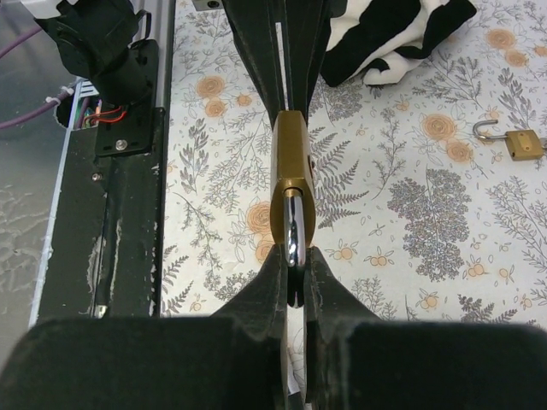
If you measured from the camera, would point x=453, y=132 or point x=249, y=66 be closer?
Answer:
point x=249, y=66
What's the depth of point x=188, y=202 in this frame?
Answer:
about 43.4 cm
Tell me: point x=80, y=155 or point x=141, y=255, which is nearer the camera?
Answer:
point x=141, y=255
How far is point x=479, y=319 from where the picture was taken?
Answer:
about 33.4 cm
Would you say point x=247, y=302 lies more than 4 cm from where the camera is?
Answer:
yes
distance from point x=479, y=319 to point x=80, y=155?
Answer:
about 49.2 cm
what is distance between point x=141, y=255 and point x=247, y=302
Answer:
about 35.3 cm
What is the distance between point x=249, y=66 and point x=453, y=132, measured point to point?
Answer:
about 35.6 cm
